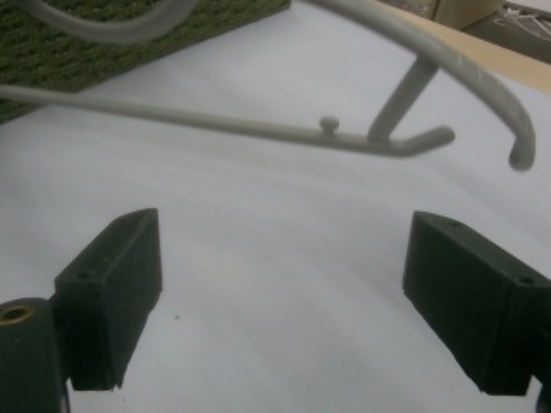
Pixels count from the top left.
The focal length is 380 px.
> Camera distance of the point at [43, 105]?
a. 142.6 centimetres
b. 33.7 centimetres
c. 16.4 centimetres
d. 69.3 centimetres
b.
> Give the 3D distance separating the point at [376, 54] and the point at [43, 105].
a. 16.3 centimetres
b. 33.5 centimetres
b.
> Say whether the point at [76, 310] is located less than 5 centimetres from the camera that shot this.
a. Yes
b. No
b.
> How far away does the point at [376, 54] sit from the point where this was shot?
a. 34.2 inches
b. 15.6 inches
b.
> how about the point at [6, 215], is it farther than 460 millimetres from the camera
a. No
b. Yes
a.
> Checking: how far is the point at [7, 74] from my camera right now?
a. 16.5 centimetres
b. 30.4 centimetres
b.
